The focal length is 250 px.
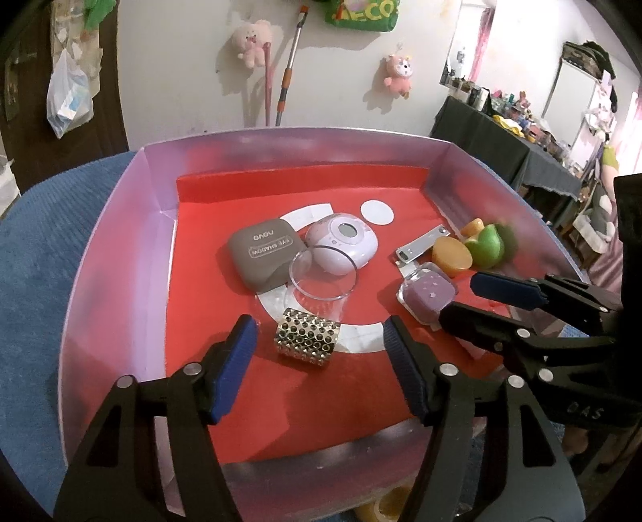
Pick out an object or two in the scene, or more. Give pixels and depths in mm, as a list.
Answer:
- studded roll [308,336]: 118 mm

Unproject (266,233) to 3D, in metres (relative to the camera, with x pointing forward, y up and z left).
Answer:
(0.164, 0.016, 0.035)

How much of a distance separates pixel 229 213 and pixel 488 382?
205 mm

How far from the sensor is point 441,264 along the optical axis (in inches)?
6.97

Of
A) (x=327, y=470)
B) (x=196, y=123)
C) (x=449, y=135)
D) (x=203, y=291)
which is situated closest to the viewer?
(x=327, y=470)

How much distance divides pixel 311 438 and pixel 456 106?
5.261ft

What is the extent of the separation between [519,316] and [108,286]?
0.979ft

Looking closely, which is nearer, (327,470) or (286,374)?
(327,470)

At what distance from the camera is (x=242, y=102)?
1.010 meters

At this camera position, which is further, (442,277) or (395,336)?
(442,277)

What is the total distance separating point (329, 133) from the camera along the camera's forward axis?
0.193 metres

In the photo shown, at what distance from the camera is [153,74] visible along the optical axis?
2.387 ft

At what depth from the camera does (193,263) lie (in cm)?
16.1

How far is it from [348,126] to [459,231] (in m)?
1.234

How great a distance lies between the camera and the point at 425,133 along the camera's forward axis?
4.401 ft

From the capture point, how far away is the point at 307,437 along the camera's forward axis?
0.100 metres

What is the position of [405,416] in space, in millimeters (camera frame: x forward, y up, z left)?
(111, -88, -48)

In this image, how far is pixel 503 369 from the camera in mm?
130
